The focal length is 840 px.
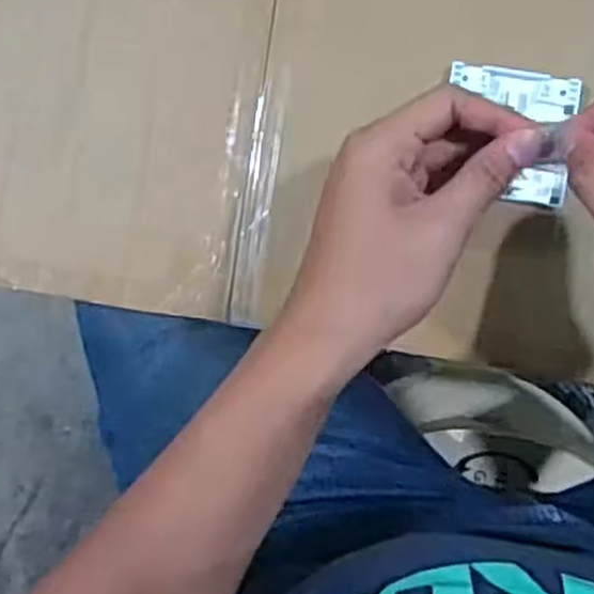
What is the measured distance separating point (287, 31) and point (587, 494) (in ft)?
1.258

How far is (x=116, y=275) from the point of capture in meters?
0.608

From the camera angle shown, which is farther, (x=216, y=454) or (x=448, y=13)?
(x=448, y=13)

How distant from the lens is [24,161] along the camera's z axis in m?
0.637

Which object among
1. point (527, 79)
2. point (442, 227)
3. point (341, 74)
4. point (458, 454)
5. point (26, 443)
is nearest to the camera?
point (442, 227)

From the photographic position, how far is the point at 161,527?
1.280ft

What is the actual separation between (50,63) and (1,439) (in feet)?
3.141

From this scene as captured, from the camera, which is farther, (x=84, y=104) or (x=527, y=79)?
(x=84, y=104)

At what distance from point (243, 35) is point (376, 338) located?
29.8 centimetres

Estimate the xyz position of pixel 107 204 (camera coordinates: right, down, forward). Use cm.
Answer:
(-13.9, -6.9, 61.6)

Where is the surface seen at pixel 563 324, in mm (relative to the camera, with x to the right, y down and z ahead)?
(178, 17, 558)

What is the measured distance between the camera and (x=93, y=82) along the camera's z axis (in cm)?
62.2

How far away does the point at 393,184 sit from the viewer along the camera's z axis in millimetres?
361

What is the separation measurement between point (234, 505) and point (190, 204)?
26.4 cm

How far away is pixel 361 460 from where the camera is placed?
0.574 m

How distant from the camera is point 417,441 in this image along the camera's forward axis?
0.626 metres

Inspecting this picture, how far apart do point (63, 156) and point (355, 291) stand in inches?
13.60

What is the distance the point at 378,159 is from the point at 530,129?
74 mm

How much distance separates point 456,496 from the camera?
21.99 inches

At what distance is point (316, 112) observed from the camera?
593 mm

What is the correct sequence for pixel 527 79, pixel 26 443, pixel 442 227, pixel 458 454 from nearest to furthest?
pixel 442 227
pixel 527 79
pixel 458 454
pixel 26 443

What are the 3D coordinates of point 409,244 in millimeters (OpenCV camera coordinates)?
(49, -23, 363)

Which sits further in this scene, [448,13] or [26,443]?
[26,443]
